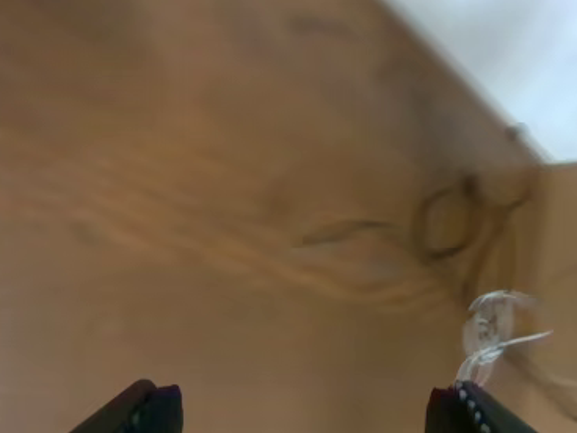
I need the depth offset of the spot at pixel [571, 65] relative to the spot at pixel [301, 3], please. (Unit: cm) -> 15.5
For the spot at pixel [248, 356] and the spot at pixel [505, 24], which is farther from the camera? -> spot at pixel [505, 24]
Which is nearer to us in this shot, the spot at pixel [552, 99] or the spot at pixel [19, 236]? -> spot at pixel [19, 236]
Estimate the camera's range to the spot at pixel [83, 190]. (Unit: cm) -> 34.9
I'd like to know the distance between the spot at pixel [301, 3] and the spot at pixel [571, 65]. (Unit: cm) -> 38.9
